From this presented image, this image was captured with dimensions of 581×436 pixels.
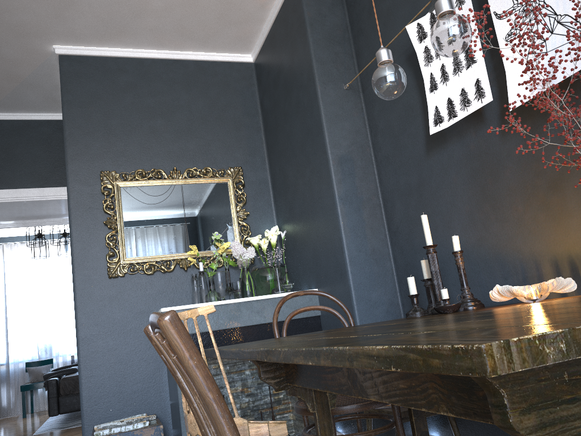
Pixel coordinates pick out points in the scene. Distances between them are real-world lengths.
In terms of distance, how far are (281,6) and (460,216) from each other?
82.2 inches

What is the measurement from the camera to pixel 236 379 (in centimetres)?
354

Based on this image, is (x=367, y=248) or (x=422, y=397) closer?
(x=422, y=397)

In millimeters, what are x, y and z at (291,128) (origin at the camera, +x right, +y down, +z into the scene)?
(6, -685, 3518)

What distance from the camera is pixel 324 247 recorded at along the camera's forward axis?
313cm

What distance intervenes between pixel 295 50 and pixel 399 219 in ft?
4.46

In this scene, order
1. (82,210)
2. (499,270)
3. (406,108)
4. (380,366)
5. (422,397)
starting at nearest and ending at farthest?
(380,366), (422,397), (499,270), (406,108), (82,210)

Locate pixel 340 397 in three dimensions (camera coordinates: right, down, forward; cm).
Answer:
(21, 72, 210)

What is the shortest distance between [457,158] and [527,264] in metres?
0.61

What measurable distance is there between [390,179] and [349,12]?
45.9 inches

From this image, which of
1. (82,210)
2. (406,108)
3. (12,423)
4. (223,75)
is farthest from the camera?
(12,423)

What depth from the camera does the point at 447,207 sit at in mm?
2447

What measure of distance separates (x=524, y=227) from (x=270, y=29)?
2543 mm

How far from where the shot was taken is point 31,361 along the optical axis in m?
8.09

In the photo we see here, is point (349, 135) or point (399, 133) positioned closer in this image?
point (399, 133)

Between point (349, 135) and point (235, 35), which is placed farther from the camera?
point (235, 35)

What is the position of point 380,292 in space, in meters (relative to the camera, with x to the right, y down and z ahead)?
(0.52, 0.38, 2.88)

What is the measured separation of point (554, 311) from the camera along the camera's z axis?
0.84 m

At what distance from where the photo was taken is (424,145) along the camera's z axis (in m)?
2.59

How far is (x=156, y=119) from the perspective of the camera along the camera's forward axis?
3.84 metres

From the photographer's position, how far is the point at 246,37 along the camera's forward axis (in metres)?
3.93

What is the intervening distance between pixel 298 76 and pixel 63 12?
5.31 feet

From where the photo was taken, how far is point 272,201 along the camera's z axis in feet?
13.1
